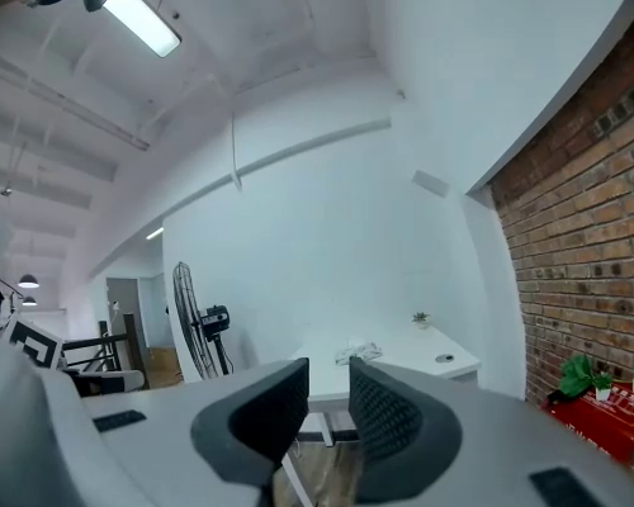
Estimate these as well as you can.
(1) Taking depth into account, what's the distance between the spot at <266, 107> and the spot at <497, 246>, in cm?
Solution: Around 197.8 cm, point to point.
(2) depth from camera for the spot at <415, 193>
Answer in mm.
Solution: I'd estimate 1084 mm.
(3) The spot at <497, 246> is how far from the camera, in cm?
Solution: The camera is 76.6 cm from the spot at <497, 246>.
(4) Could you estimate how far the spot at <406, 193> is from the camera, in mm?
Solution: Around 1099 mm.
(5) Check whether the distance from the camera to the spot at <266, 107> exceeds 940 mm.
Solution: Yep
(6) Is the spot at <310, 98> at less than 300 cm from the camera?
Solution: Yep
